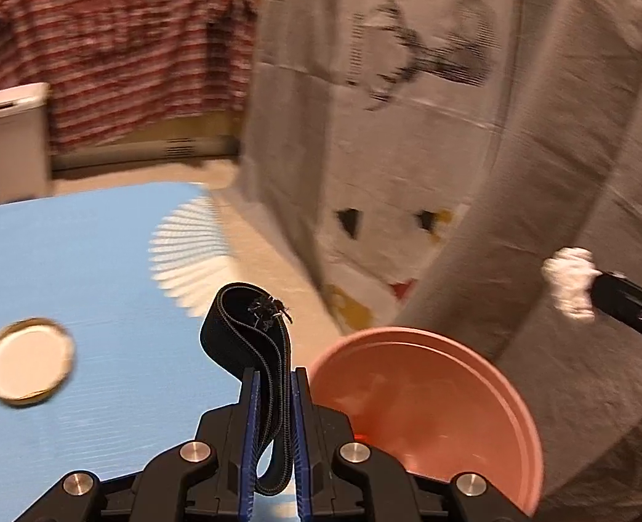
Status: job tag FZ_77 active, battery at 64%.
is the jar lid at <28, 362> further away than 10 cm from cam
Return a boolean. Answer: true
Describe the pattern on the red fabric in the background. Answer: The red fabric has a checked pattern of lighter and darker lines.
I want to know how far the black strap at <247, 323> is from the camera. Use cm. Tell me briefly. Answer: About 12.9 cm.
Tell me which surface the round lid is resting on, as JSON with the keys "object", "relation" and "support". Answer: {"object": "round lid", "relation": "on", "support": "blue surface"}
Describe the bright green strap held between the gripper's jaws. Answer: The strap is black, not green.
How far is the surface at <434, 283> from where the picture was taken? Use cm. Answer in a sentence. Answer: It's 44.1 cm away.
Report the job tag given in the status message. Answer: The job tag is FZ_77.
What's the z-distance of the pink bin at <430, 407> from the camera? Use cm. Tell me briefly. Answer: Looks like 41.6 cm.
